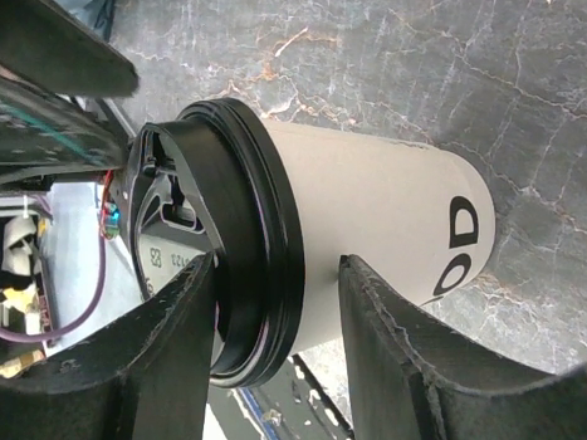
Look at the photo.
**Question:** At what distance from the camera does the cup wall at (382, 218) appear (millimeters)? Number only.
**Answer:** 165

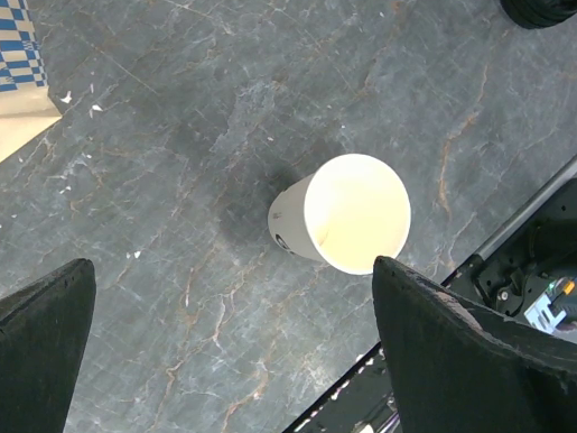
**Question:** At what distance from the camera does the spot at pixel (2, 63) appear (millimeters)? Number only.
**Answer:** 244

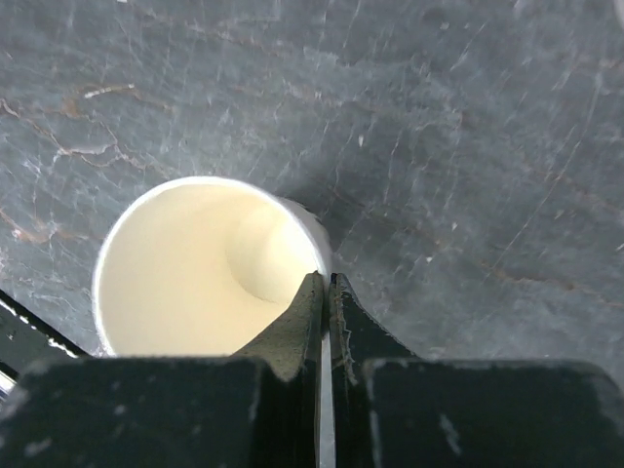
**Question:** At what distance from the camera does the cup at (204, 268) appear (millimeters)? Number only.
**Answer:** 212

